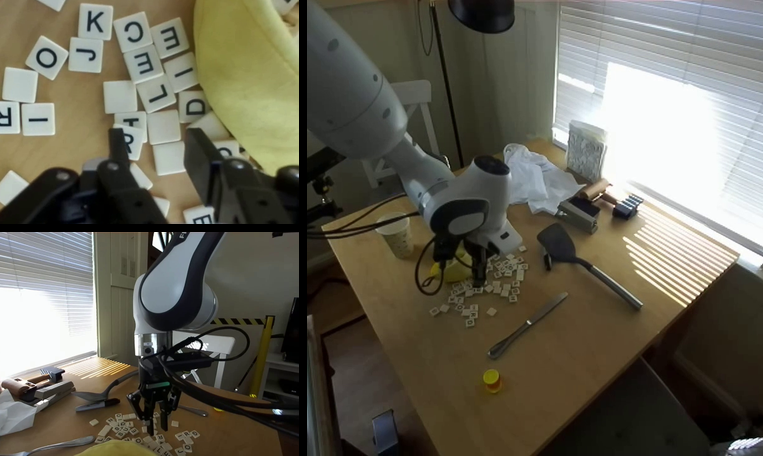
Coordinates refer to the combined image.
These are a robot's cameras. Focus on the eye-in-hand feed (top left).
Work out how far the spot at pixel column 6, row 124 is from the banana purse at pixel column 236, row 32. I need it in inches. 5.2in
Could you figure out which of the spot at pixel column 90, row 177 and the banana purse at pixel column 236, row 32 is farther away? The banana purse at pixel column 236, row 32
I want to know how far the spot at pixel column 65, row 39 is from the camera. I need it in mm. 191mm
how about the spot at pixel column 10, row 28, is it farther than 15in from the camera No
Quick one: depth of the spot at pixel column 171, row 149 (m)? 0.210m
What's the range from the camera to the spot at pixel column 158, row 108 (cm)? 20.4cm
